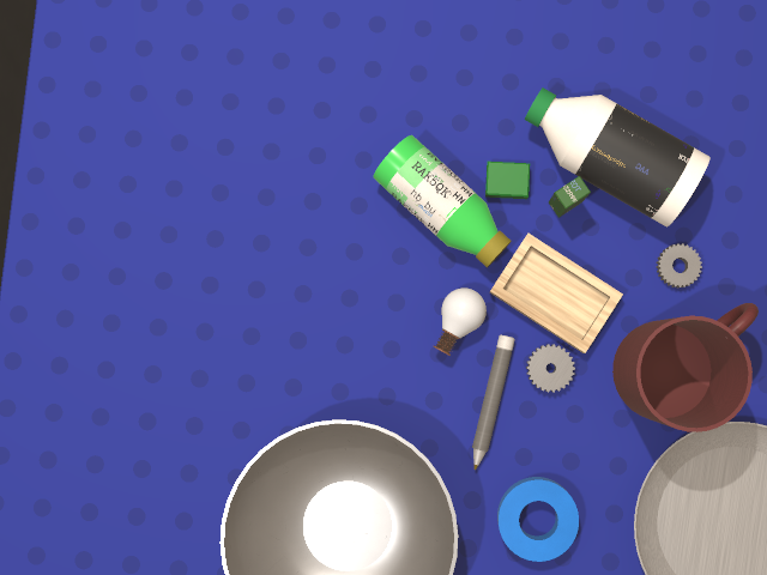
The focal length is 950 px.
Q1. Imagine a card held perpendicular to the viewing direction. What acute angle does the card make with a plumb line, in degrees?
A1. 84

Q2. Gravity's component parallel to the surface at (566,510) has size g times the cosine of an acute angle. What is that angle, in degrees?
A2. 90

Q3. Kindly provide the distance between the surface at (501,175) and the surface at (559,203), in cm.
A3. 6.0

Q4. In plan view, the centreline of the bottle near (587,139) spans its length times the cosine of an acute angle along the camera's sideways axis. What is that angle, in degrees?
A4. 31

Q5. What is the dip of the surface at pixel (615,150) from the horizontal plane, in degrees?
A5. 15

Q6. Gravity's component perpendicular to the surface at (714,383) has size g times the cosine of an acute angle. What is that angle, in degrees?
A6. 89

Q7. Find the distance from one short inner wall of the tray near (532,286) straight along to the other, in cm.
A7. 7.9

